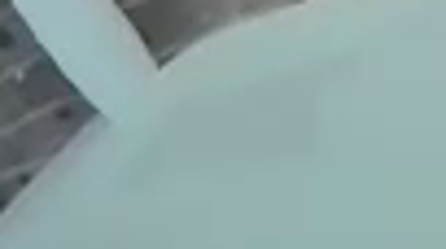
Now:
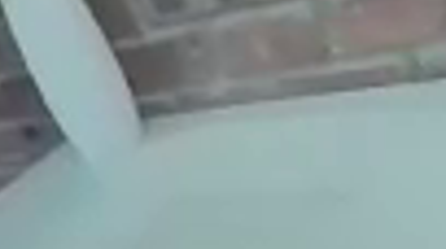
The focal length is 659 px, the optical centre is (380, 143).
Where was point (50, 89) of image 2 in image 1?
[65, 59]
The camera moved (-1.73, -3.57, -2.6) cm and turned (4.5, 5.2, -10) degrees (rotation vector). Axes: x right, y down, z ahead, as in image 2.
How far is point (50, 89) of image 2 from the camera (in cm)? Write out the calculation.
Same point in image 1: (65, 59)
Lens distortion: too large to triangulate
Estimated depth ≈ 53.9 cm
